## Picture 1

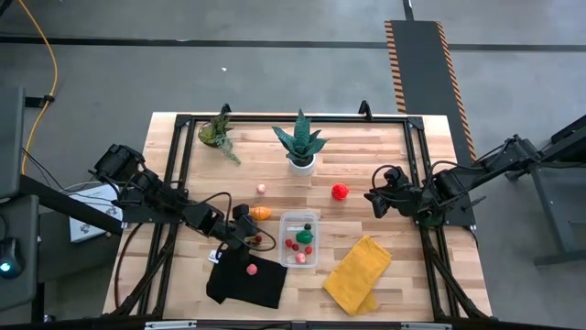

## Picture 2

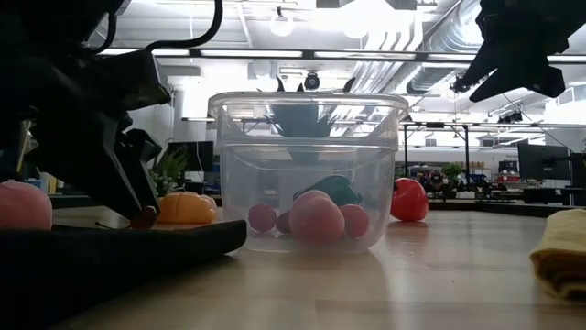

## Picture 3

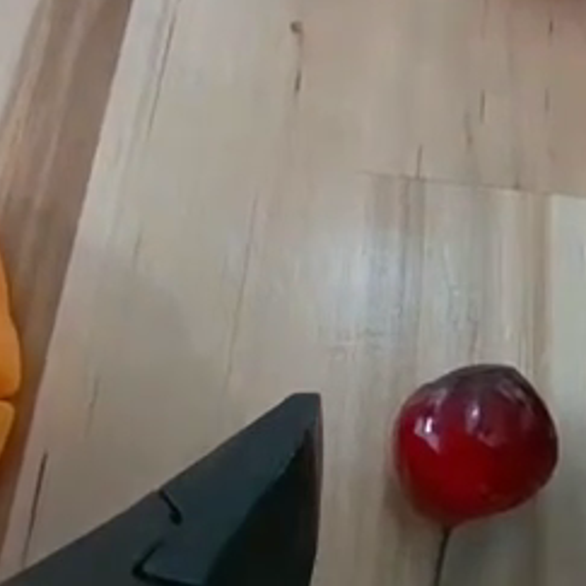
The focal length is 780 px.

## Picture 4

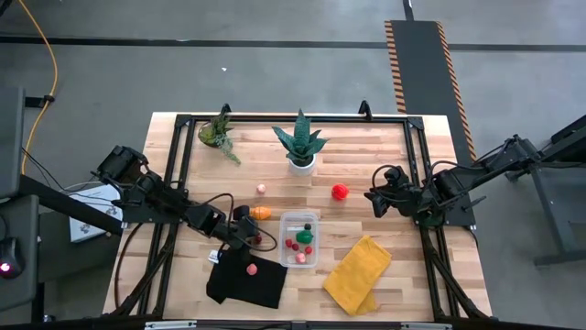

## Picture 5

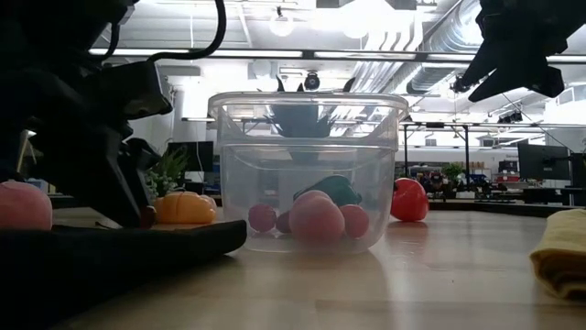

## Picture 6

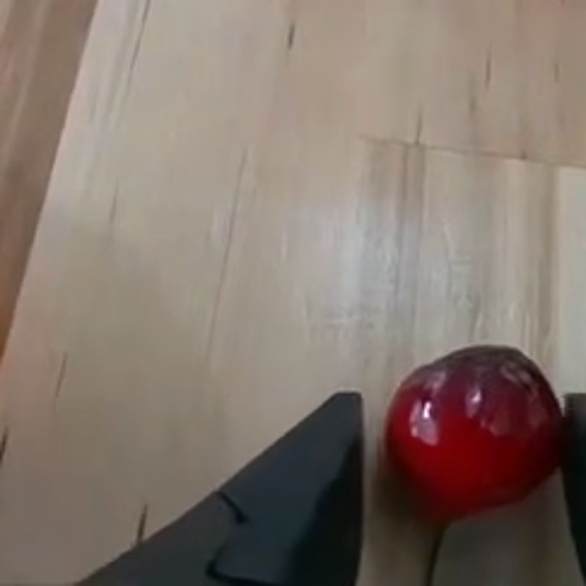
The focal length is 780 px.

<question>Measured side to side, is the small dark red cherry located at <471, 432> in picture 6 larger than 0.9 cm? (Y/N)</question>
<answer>Y.</answer>
